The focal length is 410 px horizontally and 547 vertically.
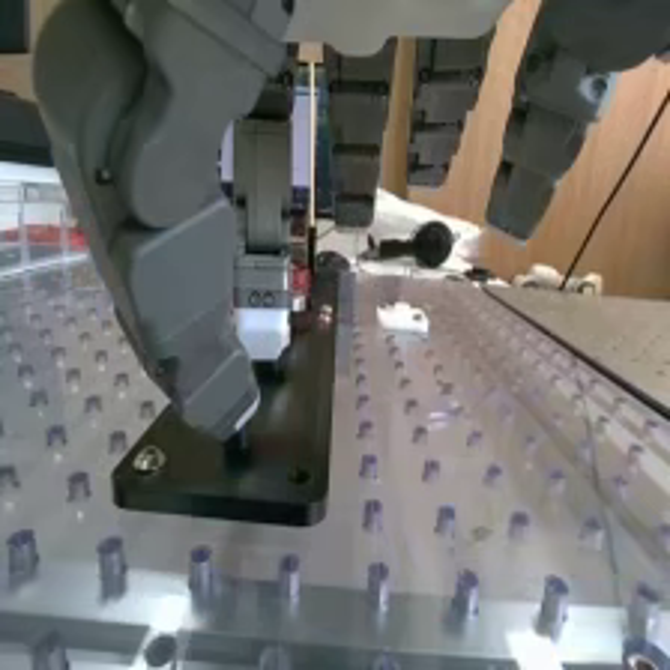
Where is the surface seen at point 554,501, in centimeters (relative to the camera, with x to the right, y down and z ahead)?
(7.9, 4.6, 14.9)

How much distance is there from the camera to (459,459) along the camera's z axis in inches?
6.66

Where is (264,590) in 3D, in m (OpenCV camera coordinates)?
(-0.019, 0.051, 0.107)

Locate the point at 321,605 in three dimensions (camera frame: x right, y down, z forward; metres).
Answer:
(-0.005, 0.052, 0.104)

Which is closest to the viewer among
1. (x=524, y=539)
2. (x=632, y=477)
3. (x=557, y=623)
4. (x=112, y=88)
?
(x=112, y=88)

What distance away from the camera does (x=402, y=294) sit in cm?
44.6

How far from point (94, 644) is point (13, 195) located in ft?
1.623

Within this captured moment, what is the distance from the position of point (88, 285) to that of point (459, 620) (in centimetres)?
38.2

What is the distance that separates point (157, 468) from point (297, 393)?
73 millimetres

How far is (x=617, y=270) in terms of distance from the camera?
281.9 centimetres

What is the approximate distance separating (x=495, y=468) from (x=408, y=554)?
6.1 cm

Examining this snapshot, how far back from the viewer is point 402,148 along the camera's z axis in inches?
106.73

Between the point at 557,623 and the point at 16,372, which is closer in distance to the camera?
the point at 557,623

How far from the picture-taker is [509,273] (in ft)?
8.971

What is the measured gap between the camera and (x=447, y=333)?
32.9 centimetres

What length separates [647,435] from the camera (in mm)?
200

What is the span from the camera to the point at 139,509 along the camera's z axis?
0.415 ft

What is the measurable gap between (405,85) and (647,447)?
2761 mm

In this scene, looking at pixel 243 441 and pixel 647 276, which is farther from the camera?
pixel 647 276

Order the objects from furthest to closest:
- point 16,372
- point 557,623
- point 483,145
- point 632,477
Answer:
point 483,145 > point 16,372 > point 632,477 > point 557,623

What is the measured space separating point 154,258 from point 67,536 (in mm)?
84

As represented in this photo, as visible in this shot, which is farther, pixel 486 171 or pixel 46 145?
pixel 486 171

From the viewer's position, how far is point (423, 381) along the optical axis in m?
0.237
